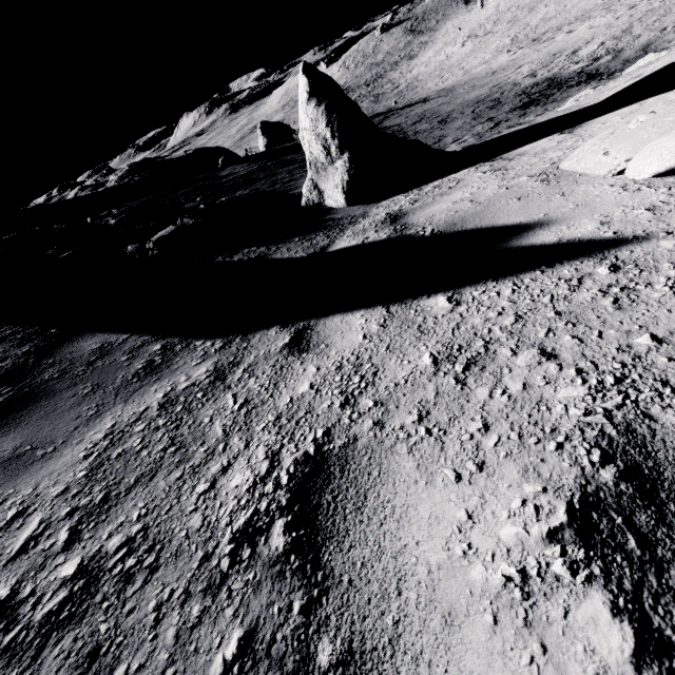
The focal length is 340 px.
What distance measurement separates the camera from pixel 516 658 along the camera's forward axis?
31.6 inches

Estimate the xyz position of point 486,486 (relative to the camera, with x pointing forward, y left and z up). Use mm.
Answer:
(1150, -509, -509)

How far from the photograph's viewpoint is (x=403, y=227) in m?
3.90

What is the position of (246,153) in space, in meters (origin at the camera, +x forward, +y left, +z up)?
(73.25, 19.80, 39.94)

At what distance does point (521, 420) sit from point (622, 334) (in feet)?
2.08

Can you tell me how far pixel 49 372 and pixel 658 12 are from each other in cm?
3085

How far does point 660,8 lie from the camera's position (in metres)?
18.5

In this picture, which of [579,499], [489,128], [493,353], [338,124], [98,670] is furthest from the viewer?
[489,128]

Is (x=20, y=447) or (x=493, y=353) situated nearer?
(x=493, y=353)

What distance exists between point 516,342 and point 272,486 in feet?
4.39

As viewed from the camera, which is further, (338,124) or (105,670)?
(338,124)

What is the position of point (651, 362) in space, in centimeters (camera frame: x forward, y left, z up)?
(130, -121, -10)

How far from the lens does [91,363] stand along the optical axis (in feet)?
10.4

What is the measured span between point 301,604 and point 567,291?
1902 millimetres

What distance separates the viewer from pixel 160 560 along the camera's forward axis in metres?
1.36

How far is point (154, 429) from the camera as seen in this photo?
84.5 inches

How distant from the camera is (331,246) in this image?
464 centimetres

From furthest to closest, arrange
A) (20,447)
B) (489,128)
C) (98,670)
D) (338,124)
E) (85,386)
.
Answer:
(489,128)
(338,124)
(85,386)
(20,447)
(98,670)

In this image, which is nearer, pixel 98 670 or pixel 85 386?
pixel 98 670

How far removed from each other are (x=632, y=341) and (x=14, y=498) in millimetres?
3225

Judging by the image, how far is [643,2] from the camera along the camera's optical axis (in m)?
22.0

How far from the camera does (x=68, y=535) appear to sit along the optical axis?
1.59 metres

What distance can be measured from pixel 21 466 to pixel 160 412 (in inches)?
34.4
